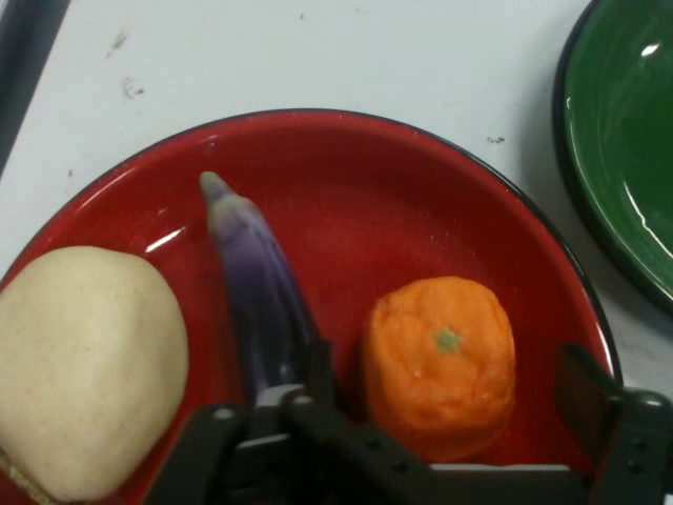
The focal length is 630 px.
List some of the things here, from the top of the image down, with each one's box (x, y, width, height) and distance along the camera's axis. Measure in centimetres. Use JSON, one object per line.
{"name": "green plate", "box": [554, 0, 119, 315], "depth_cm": 28.1}
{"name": "red plate", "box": [0, 110, 620, 394], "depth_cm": 28.1}
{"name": "purple eggplant", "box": [200, 173, 119, 231], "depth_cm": 23.4}
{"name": "beige round bun", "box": [0, 246, 188, 256], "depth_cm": 21.3}

